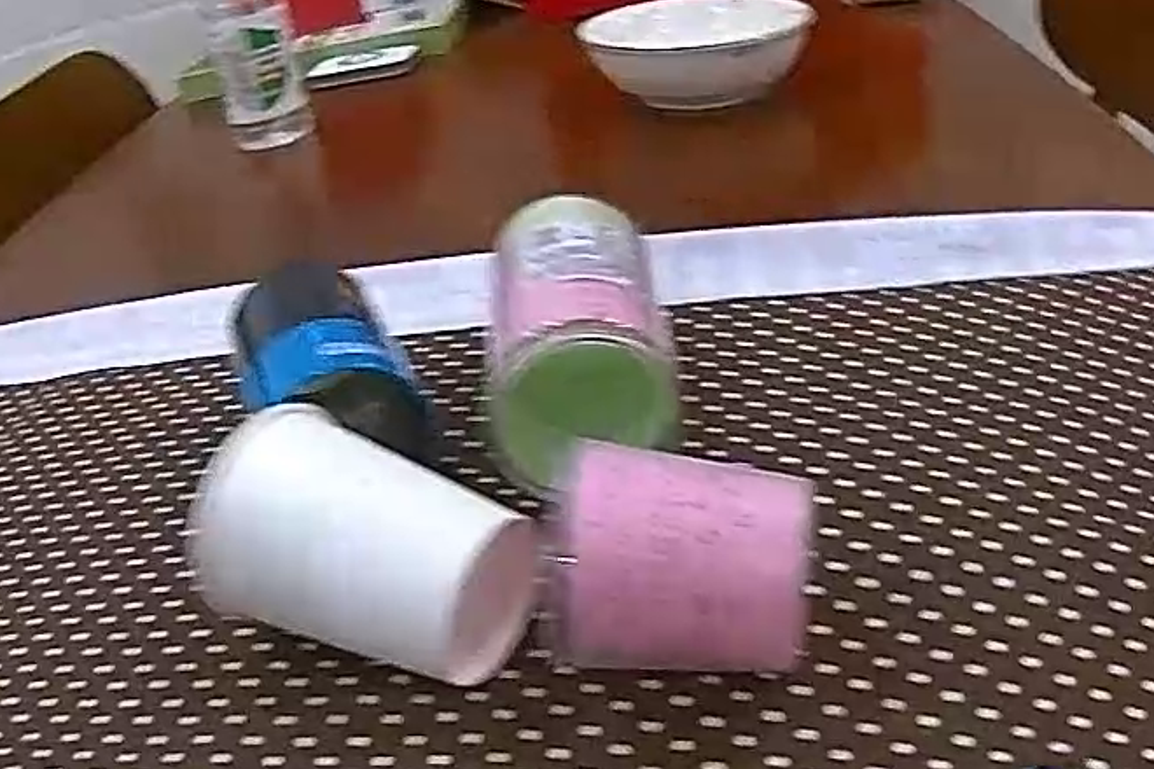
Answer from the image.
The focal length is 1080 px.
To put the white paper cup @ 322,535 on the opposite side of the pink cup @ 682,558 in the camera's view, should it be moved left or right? right
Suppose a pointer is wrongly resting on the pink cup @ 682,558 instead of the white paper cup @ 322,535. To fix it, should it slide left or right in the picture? left
